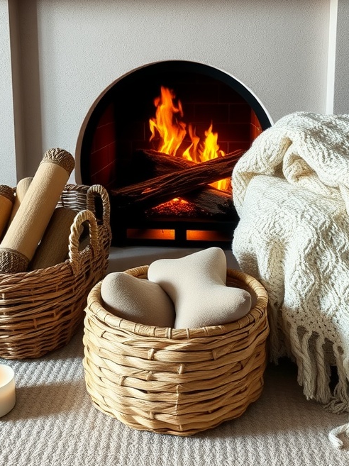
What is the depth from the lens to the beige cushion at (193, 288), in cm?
120.6
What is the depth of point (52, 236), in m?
1.49
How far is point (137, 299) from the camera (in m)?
1.17
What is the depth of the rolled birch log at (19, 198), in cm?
162.6
